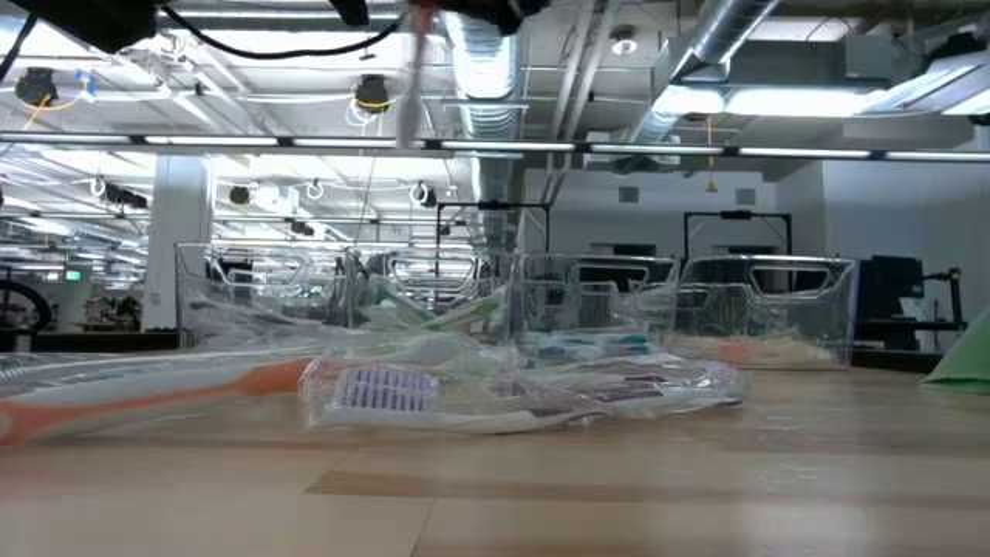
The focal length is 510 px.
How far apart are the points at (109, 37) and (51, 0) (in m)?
0.038
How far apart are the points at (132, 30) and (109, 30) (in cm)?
1.4
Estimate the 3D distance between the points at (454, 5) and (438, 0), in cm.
1.1
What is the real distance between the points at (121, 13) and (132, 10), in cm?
0.7
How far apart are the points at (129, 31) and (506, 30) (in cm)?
26.8
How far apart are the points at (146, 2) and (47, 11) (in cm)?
5.9
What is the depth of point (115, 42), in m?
0.359
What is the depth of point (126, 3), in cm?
31.3
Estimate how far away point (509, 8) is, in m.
0.394
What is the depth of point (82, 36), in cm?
35.1
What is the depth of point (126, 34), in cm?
35.8
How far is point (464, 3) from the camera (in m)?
0.318
